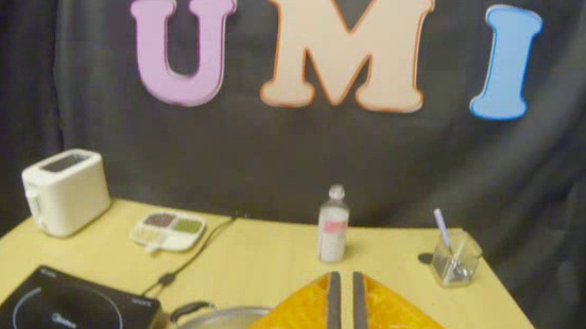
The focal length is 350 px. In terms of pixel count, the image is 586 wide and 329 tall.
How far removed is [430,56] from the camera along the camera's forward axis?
680mm

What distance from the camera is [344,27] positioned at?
2.207ft

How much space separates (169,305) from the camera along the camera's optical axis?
54.7 cm

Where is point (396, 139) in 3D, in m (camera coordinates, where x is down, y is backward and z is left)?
(-0.065, -0.765, -0.241)

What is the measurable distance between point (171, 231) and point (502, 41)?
93.4 centimetres

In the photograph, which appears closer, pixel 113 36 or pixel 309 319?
pixel 309 319

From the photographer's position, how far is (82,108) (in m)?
0.852

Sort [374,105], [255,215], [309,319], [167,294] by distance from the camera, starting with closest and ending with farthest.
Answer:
[309,319] → [167,294] → [374,105] → [255,215]

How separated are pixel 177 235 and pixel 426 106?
0.671m

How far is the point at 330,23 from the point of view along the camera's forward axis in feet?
2.209

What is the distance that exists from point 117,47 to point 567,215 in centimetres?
141.6

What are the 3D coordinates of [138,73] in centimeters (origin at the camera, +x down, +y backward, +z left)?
(-25.1, -78.8, 40.9)

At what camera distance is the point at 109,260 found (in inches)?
25.05

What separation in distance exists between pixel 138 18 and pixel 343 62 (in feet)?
1.770

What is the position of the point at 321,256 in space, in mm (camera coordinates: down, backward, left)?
(233, -733, -57)

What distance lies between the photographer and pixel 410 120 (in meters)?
0.744

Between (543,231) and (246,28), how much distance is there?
1080mm

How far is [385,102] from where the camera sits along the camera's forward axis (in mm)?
731

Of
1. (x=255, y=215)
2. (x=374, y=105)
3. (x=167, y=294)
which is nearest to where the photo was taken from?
(x=167, y=294)

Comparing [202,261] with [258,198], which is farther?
[258,198]

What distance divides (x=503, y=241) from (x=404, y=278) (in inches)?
17.32

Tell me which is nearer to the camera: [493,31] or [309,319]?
[309,319]

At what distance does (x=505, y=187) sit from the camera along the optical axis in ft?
2.578
